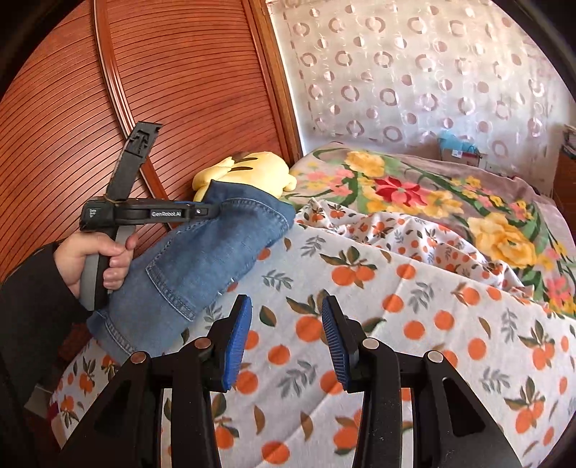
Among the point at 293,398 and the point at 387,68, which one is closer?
the point at 293,398

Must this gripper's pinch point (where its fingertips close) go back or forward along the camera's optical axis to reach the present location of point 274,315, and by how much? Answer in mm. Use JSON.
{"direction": "forward", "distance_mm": 62}

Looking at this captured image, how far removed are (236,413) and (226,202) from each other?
0.660ft

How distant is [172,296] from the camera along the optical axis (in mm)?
168

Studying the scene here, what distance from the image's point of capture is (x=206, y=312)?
19.9 centimetres

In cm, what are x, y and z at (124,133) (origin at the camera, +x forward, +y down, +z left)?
(46.0, -32.6, 47.1)

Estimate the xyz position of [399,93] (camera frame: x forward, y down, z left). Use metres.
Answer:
(1.226, -1.137, -0.844)

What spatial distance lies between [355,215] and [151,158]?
0.65 meters

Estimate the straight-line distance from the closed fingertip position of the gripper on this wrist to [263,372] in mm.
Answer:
67

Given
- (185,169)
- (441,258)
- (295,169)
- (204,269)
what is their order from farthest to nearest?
1. (295,169)
2. (185,169)
3. (441,258)
4. (204,269)

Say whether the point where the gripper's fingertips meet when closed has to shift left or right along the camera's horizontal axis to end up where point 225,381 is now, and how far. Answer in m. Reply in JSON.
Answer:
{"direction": "left", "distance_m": 0.022}

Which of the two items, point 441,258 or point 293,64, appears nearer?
point 441,258

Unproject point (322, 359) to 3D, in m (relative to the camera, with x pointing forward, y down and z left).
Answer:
(0.150, 0.085, -0.026)

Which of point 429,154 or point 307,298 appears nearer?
point 307,298

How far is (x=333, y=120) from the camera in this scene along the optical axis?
1697 mm

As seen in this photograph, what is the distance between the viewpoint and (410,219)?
1.730 feet

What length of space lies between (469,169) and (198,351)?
1213 millimetres

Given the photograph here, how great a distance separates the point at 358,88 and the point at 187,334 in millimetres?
1901

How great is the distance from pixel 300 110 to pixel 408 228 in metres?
1.76

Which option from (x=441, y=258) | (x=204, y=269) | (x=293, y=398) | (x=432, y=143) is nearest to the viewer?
(x=293, y=398)

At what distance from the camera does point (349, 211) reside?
0.67 meters

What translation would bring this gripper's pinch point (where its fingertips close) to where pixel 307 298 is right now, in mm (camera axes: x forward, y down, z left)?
(68, 11, -18)

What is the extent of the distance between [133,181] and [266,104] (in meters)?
0.94

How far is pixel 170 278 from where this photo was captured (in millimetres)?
175

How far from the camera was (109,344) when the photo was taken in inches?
5.41

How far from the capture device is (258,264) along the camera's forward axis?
0.800 ft

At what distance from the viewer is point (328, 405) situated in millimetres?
122
